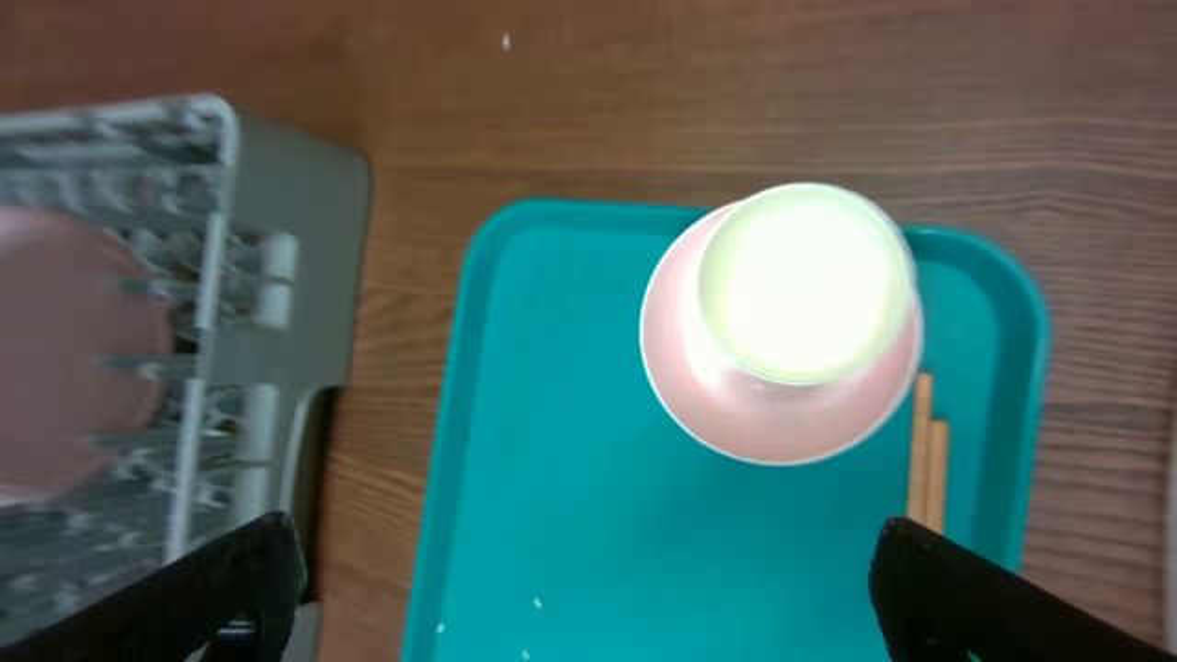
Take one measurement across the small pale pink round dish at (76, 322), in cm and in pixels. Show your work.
True span ≈ 16.5 cm
Edge pixels: (85, 225), (85, 479)
Span in the image = 479 - 225 = 254 px
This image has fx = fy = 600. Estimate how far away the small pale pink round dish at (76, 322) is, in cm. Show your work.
Distance from the camera = focal length · true span / span in the image = 600 · 16.5 / 254 = 39.0 cm
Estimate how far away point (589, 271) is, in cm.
35.6
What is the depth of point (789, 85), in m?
0.321
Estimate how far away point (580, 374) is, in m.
0.354
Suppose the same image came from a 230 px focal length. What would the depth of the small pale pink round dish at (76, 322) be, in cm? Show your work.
Distance from the camera = focal length · true span / span in the image = 230 · 16.5 / 254 = 14.9 cm
